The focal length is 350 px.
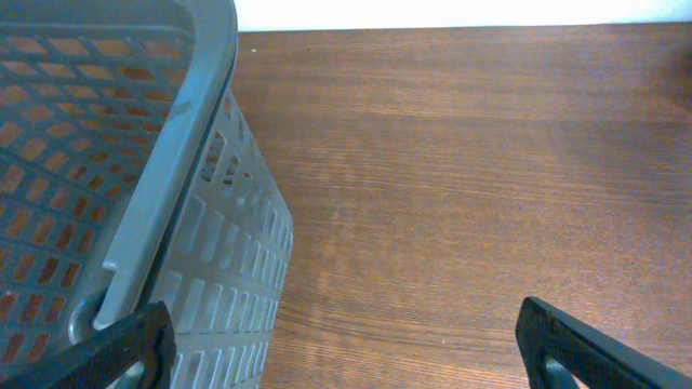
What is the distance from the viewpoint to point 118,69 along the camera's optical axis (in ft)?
0.834

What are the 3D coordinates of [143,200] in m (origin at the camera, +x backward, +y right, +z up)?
(-0.122, -0.071, -0.002)

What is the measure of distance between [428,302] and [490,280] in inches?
2.64

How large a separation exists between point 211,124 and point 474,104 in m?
0.380

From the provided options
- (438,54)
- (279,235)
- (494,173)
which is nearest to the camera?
(279,235)

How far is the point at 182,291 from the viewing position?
0.167 m

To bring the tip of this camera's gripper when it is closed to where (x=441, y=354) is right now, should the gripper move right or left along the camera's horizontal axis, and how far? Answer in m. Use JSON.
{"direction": "right", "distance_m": 0.093}

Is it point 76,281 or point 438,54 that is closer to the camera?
point 76,281

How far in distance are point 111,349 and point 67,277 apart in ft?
1.344

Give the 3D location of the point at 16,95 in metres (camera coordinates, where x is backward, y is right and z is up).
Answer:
(-0.300, -0.286, 0.086)

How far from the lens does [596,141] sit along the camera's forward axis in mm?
397

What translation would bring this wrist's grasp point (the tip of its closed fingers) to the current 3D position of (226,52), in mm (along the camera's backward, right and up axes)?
(-50, -49, 93)

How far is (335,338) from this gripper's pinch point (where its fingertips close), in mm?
290

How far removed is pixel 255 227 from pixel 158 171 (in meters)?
0.138

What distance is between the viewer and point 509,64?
1.489ft

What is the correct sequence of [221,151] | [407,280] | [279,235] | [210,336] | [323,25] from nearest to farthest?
[221,151] < [210,336] < [279,235] < [407,280] < [323,25]

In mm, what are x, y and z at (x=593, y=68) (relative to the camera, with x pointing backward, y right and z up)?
(-432, 306, 158)

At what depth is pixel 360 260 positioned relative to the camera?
1.273ft

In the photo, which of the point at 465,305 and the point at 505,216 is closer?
the point at 465,305

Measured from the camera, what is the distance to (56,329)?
1.220 feet

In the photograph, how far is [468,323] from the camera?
1.139 feet

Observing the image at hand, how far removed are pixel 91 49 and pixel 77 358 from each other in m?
0.250

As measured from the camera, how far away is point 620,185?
1.228 ft

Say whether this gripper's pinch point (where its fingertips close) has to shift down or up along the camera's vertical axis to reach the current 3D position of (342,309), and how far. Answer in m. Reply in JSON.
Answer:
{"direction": "down", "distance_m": 0.087}

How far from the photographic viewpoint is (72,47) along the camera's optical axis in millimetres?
246

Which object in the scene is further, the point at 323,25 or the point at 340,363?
the point at 323,25

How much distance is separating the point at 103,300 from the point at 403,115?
396 millimetres
